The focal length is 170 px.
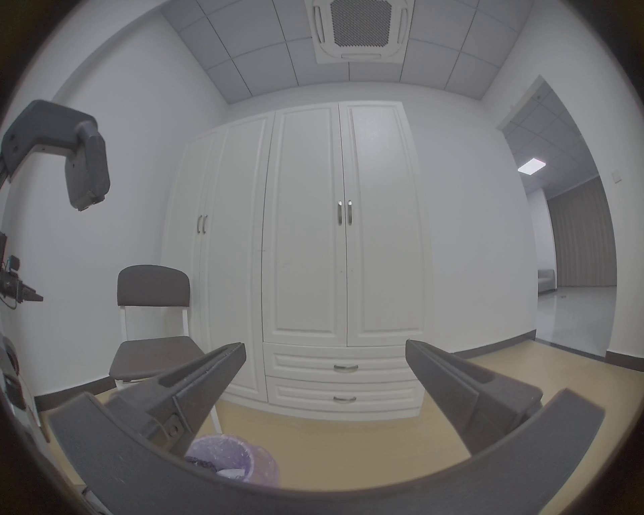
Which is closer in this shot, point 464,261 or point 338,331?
point 338,331

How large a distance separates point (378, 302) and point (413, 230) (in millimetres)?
361

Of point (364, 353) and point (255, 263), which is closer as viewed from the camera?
point (364, 353)

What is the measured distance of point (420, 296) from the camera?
70.1 centimetres

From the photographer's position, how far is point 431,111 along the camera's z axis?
4.248 ft

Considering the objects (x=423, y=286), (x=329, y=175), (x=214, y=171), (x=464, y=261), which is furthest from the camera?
(x=464, y=261)

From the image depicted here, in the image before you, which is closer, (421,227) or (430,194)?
(421,227)

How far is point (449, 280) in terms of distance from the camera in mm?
1175

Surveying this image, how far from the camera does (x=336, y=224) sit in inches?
30.63

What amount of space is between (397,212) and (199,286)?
3.606 feet

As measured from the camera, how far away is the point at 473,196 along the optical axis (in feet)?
3.869

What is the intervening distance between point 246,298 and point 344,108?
119.2 cm

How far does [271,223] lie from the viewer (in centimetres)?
81.9

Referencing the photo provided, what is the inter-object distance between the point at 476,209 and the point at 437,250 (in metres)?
0.562

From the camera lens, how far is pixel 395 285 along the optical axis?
72.1 cm

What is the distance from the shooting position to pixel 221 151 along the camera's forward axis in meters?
0.915

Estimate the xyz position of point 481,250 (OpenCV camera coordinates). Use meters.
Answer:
(1.351, -0.057, 1.147)

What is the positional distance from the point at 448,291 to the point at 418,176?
37.20 inches

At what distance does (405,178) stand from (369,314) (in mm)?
661

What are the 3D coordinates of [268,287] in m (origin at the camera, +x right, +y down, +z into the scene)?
(-0.250, 0.138, 0.793)

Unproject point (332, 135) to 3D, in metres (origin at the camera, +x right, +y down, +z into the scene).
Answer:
(0.059, -0.656, 0.822)

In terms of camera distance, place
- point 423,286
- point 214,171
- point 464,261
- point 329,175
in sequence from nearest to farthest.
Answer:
point 423,286
point 329,175
point 214,171
point 464,261

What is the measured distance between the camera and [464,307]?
1138mm
